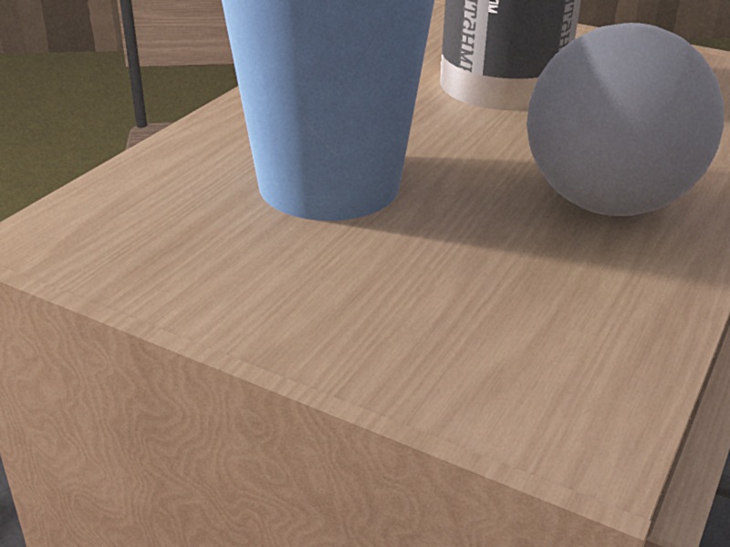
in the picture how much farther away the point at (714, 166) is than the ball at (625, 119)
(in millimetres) ~77 mm
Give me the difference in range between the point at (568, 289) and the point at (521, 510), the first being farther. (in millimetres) ~69 mm
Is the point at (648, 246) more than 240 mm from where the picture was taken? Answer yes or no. Yes
